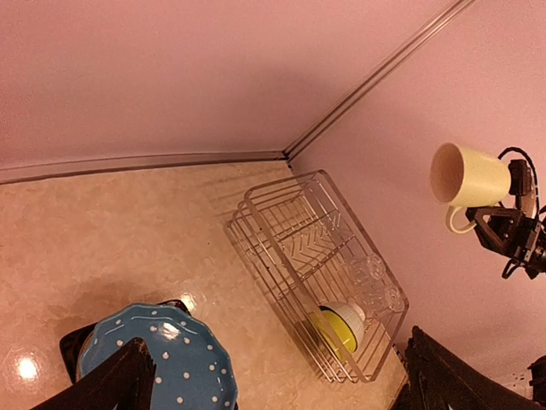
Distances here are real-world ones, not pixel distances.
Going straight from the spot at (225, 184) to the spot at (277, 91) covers 0.23 metres.
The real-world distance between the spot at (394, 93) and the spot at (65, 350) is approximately 0.85 metres.
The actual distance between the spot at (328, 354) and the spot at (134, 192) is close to 0.49 metres.
